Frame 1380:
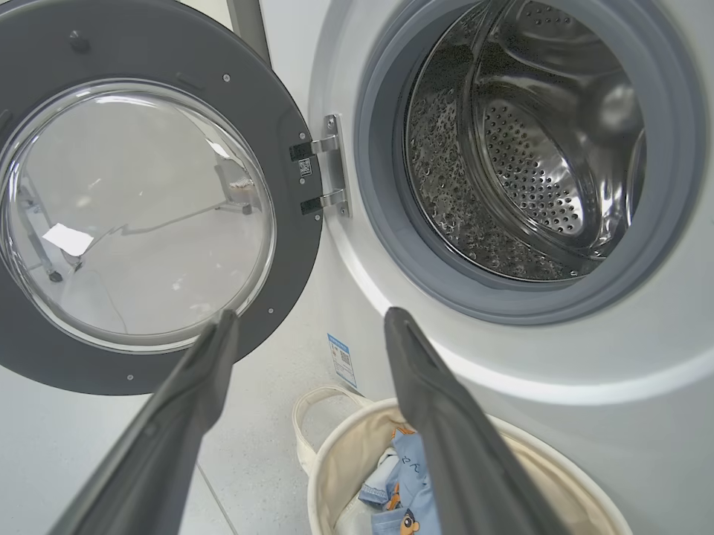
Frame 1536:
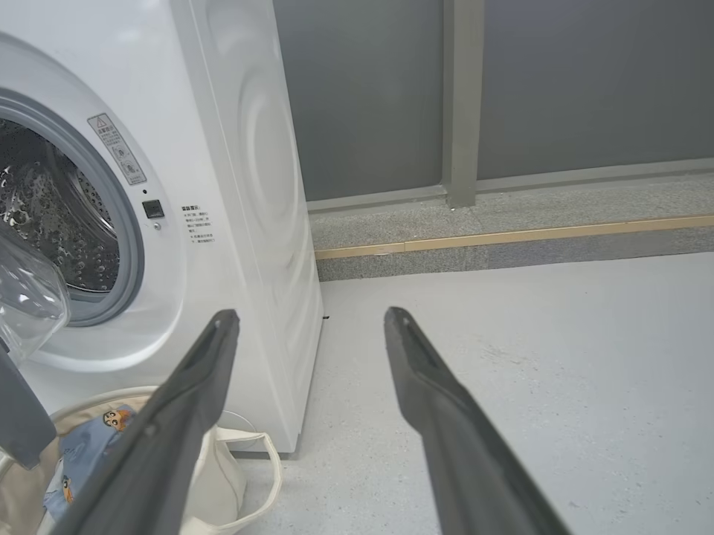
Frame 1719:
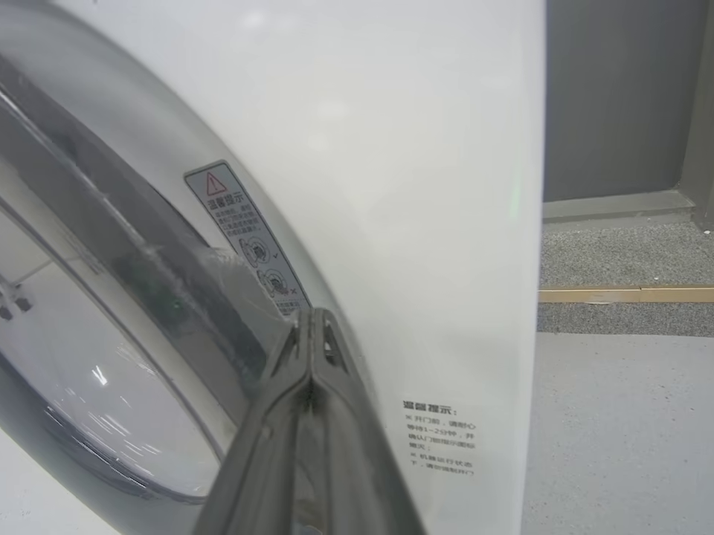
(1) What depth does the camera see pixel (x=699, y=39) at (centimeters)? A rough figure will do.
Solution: 88 centimeters.
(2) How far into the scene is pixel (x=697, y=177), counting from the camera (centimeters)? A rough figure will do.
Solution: 96 centimeters.
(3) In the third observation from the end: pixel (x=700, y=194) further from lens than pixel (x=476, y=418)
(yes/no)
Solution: Yes.
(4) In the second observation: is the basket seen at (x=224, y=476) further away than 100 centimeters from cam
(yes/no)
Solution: No.
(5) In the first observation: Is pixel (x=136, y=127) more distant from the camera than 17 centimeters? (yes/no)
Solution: Yes.
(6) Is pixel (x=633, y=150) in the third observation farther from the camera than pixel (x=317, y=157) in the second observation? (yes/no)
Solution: No.
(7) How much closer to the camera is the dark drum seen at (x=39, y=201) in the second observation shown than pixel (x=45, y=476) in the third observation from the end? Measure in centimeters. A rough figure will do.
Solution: 16 centimeters.
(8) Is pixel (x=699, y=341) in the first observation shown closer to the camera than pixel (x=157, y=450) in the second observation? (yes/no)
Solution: No.
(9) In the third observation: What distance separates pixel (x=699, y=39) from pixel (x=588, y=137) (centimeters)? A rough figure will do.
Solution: 28 centimeters.
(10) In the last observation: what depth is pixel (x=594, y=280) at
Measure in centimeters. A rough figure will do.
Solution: 89 centimeters.
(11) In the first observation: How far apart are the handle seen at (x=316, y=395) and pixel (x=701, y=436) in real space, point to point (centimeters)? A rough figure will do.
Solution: 44 centimeters.
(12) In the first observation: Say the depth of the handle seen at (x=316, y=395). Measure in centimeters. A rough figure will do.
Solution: 58 centimeters.
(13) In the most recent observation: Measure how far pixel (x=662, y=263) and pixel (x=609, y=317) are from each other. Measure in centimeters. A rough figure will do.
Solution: 17 centimeters.
